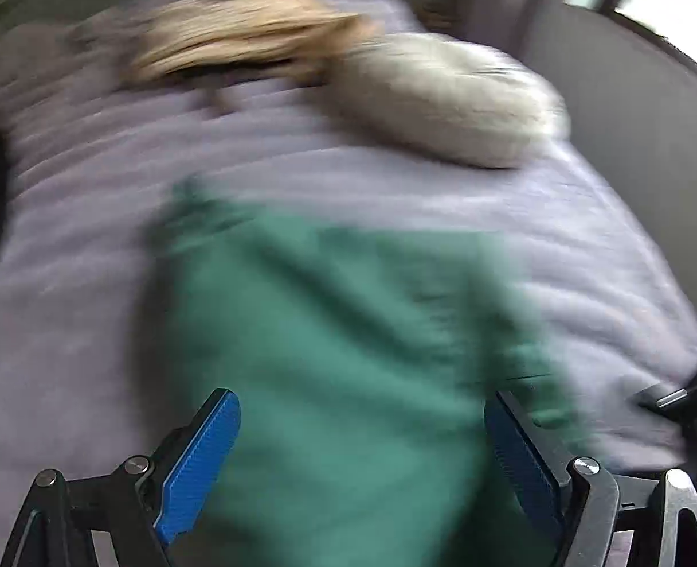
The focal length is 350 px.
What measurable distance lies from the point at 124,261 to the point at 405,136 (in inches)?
14.76

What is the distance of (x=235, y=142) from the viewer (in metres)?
0.408

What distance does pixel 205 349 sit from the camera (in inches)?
7.30

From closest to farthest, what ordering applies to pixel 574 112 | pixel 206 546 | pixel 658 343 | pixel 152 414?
1. pixel 206 546
2. pixel 152 414
3. pixel 658 343
4. pixel 574 112

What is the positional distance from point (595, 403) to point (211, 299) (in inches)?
13.56

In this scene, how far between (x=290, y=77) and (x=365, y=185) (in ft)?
1.052

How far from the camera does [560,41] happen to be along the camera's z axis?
0.880m

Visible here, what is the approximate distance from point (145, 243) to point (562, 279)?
434mm

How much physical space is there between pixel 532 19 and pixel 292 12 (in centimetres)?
105.4

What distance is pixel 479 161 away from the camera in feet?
1.433

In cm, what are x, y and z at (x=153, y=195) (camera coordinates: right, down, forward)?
(-21.4, -9.7, 33.8)

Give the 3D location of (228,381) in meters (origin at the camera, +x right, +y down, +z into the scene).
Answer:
(-0.064, 0.051, 0.174)

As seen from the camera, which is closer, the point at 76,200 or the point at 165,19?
the point at 76,200

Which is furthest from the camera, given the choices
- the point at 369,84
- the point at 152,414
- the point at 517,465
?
the point at 369,84

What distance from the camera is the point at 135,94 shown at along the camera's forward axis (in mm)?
465

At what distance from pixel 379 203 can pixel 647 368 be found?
0.363m

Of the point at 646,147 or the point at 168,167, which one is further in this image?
the point at 646,147

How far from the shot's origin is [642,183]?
0.782 meters

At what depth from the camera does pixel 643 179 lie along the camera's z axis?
77.6 centimetres

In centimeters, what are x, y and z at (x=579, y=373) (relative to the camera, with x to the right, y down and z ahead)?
(22.8, 8.7, 28.7)

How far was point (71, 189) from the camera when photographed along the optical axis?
0.332 metres

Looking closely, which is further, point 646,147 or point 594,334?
point 646,147

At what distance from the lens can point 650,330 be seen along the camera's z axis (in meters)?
0.312
